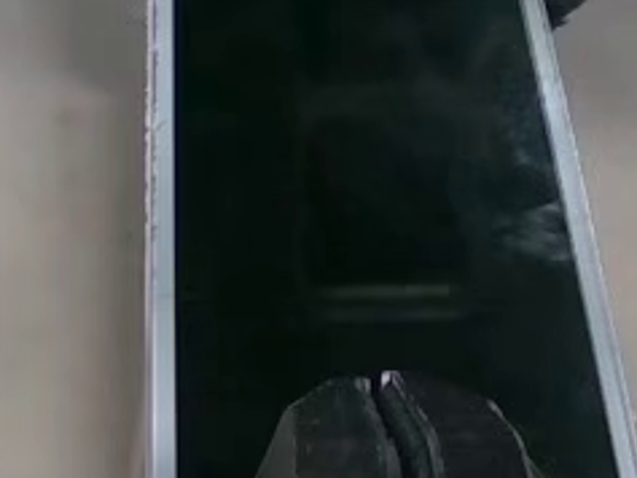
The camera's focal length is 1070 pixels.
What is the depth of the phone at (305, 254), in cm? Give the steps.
True size ~ 5.3 cm
Opposite edges: (148, 266), (593, 234)
Size in the image = sqrt((593 - 148)**2 + (266 - 234)**2) = 446 px
Distance from the camera = focal length * true size / size in the image = 1070 * 5.3 / 446 = 12.7 cm
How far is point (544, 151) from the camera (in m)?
0.134
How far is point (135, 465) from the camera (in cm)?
13.1
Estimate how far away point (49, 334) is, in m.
0.141
